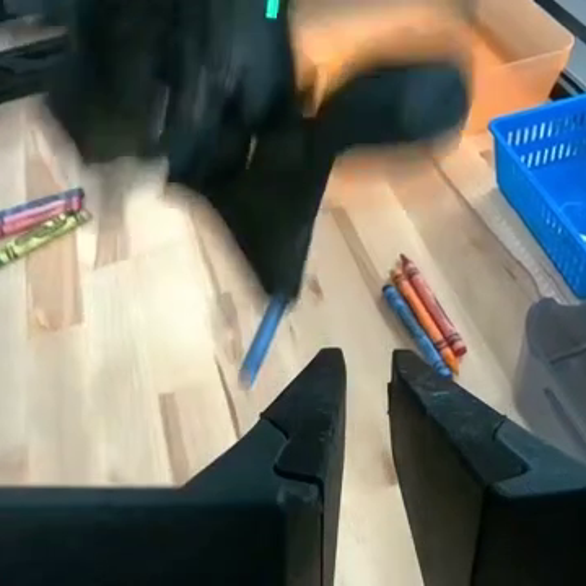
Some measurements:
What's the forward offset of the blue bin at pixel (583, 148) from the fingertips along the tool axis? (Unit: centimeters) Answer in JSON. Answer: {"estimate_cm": 35.5}
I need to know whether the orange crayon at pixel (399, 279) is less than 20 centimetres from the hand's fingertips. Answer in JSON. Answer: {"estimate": false}
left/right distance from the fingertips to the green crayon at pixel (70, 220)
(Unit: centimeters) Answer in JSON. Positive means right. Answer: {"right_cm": -23.0}
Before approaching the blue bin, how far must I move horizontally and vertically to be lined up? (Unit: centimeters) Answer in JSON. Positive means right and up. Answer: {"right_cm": 20.3, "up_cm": 1.0}
